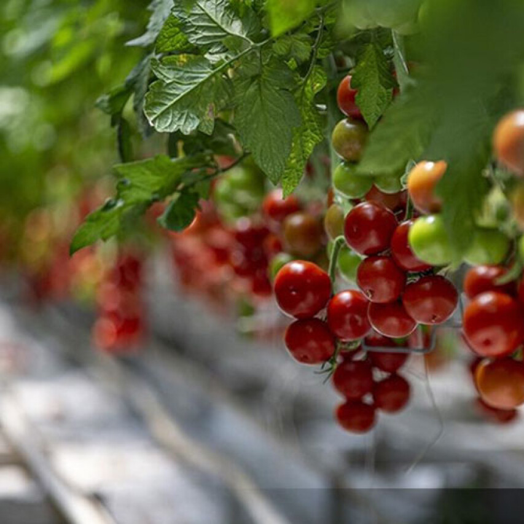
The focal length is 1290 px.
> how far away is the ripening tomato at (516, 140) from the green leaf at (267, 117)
Around 20.8 cm.
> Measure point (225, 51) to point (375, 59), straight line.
Straight line: 8.3 cm.
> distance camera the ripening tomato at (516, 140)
Roughly 53.9 cm.
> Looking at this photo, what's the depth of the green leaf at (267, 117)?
Close to 70.6 cm.
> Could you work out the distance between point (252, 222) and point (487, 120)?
It's about 46.6 cm.
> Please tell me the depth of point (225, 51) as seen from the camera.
Its depth is about 71.5 cm.
